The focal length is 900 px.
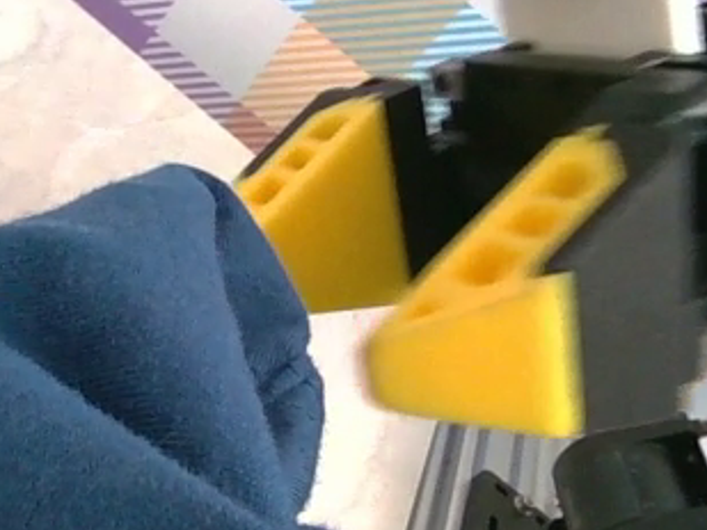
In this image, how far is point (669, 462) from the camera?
1.381ft

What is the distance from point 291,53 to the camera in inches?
27.74

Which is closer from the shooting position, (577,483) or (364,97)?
(364,97)

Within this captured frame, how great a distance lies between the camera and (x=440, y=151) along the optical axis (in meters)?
0.240

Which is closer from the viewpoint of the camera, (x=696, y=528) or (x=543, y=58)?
(x=543, y=58)

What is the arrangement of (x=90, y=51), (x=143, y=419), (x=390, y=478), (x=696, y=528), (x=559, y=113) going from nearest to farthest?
(x=143, y=419) → (x=559, y=113) → (x=696, y=528) → (x=390, y=478) → (x=90, y=51)

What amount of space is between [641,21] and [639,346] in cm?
7.9

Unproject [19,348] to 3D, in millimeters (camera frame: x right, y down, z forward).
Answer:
(-33, 8, 86)

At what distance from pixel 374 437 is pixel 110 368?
0.458 metres

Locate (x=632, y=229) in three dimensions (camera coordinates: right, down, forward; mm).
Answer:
(48, -6, 162)

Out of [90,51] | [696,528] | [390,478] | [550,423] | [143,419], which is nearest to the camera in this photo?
[143,419]

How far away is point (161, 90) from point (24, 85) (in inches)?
4.67

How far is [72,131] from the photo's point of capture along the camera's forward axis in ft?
1.773

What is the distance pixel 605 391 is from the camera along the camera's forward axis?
0.550ft

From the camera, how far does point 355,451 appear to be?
20.21 inches

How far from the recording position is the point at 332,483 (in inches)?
19.04

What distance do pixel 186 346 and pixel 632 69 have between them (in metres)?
0.141

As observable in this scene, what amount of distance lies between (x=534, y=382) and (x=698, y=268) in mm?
47

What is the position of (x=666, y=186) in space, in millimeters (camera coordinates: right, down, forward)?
(55, -14, 165)

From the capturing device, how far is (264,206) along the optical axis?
212 mm

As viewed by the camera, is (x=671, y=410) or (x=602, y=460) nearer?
(x=671, y=410)

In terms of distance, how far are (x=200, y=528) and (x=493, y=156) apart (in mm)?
175

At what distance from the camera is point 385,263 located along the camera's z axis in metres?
0.235
